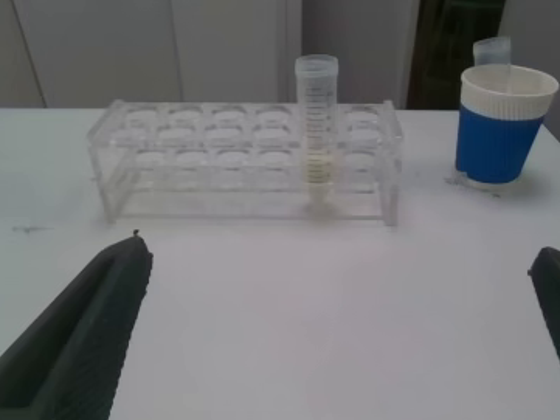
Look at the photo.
Prompt: I'd like the distance from the camera to the blue-and-white paper cup. Give it in m. A rough figure will do.
Response: 0.44 metres

Prompt: Can you tell how far the tall graduated tube @ (314, 65) is from the camera, in m? A rough figure will do.
Response: 0.36 metres

Prompt: Measure longest side of the blue-and-white paper cup. Give it in m. A rough figure will do.
Response: 0.10 metres

Prompt: teleop here, will the blue-and-white paper cup fit between the pads at 0.1 metres open?
Response: yes

